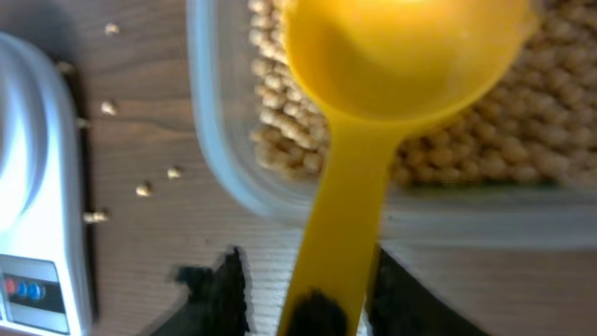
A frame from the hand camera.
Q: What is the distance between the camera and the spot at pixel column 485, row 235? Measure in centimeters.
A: About 7.8 centimeters
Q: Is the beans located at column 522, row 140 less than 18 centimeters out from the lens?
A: Yes
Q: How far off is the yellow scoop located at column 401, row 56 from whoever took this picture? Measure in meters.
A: About 0.102 meters
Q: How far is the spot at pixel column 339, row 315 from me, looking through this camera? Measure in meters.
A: About 0.071 meters
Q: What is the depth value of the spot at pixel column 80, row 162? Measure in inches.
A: About 8.5 inches
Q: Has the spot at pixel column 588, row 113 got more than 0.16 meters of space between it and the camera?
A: No
